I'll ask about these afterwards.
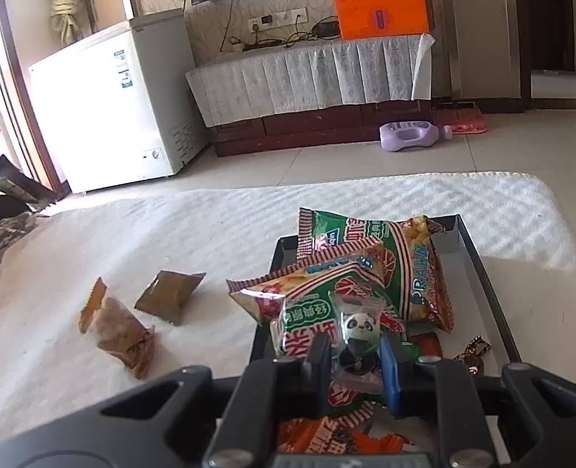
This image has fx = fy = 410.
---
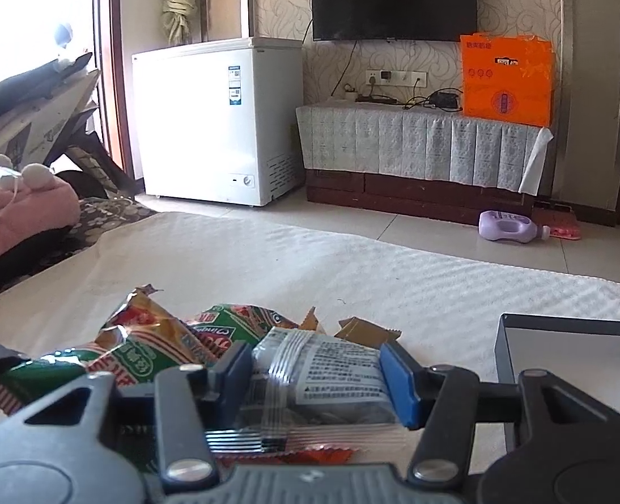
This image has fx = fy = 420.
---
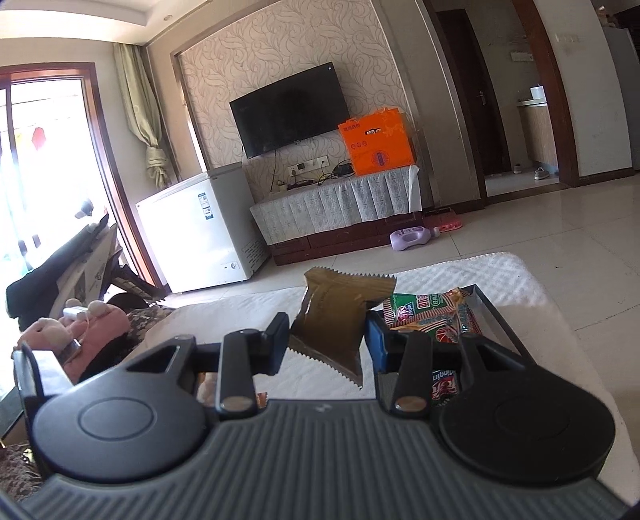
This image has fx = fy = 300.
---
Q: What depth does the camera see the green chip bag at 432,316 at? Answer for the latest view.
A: That's 31.2 cm.
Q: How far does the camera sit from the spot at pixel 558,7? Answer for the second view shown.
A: Somewhere near 161.8 cm.
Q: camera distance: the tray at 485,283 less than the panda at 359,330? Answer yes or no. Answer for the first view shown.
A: No.
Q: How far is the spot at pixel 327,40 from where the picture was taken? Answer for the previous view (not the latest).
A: Approximately 221.1 cm.
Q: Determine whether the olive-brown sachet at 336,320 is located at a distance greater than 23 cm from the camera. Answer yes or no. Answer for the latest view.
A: No.
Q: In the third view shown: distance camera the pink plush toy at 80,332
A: Maybe 55.2 cm.
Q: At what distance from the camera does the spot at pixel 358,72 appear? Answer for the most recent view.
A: 201.9 cm, roughly.
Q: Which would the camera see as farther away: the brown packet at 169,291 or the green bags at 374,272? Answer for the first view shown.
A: The brown packet is deeper.
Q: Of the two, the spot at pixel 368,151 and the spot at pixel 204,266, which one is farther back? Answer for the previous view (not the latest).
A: the spot at pixel 368,151
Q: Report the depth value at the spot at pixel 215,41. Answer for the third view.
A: Roughly 211.6 cm from the viewpoint.
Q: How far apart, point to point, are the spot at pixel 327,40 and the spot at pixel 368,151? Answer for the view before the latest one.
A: It comes to 78.3 cm.
